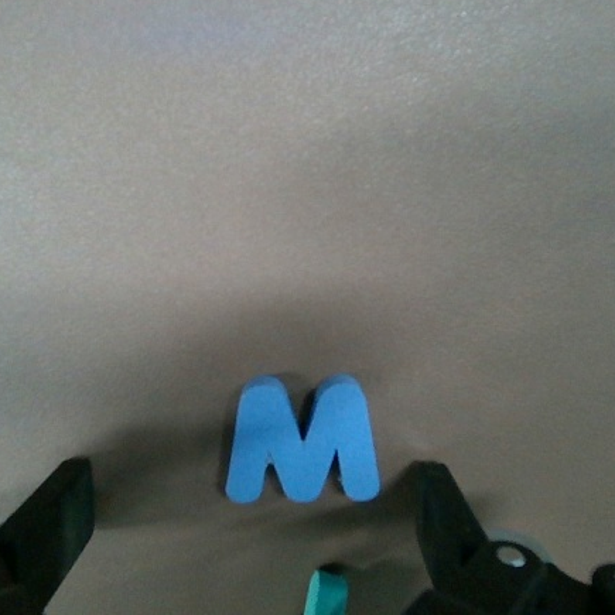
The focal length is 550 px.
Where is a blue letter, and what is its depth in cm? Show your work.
Pixel: (266, 434)
Endpoints: (233, 439), (370, 437)
Span in pixels = √((370 − 233)² + (439 − 437)²) = 137 px
Physical span ≈ 3.3 cm
Distance = focal length × physical span ÷ span in pixels = 550 × 3.3 ÷ 137 = 13.2 cm
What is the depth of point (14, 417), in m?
0.14
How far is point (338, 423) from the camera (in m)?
0.13
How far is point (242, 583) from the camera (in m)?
0.15
